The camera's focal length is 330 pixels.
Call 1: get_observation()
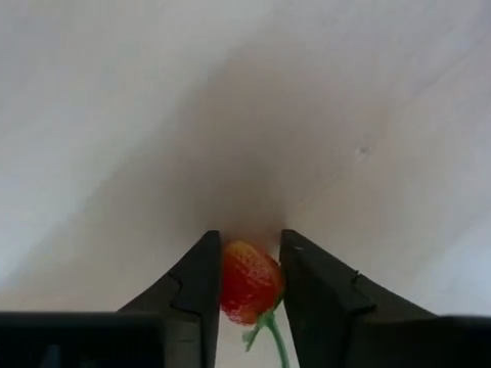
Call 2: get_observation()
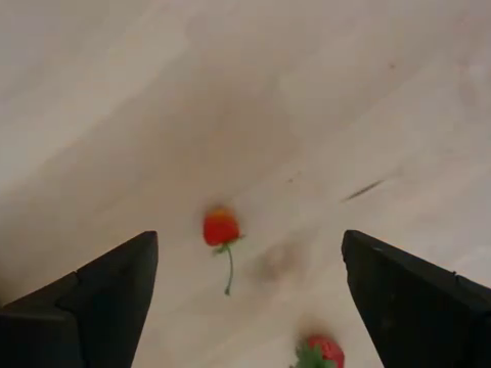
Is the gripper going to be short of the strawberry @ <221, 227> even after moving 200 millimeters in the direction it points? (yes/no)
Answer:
No.
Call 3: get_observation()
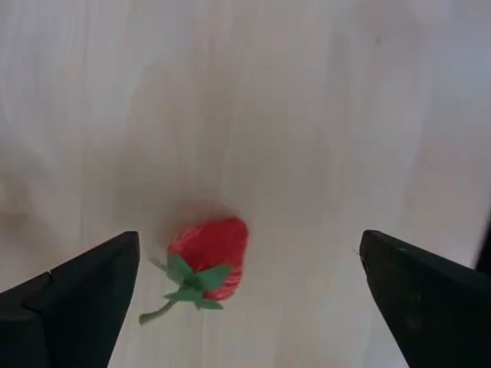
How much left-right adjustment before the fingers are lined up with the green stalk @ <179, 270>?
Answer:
Left 22 millimeters.
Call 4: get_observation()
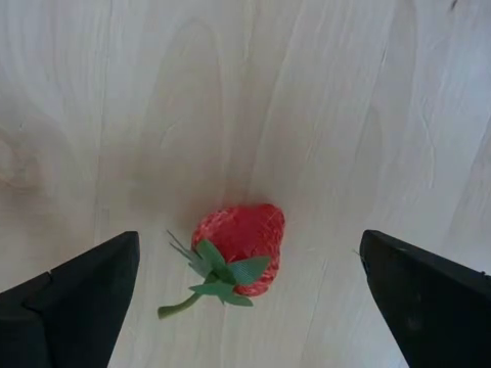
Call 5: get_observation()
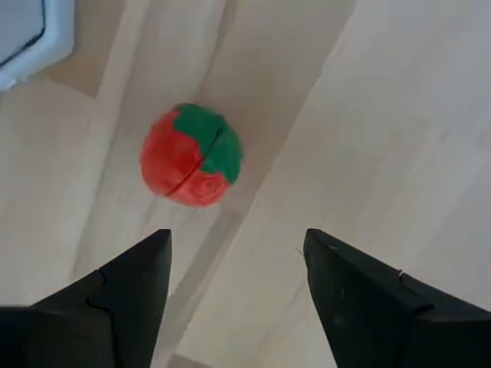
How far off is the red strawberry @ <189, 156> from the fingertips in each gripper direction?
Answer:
Left 18 millimeters / up 24 millimeters / forward 22 millimeters.
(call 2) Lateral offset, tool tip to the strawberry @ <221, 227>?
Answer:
Left 3 millimeters.
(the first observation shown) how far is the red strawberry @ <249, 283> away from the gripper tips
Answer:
22 millimeters.
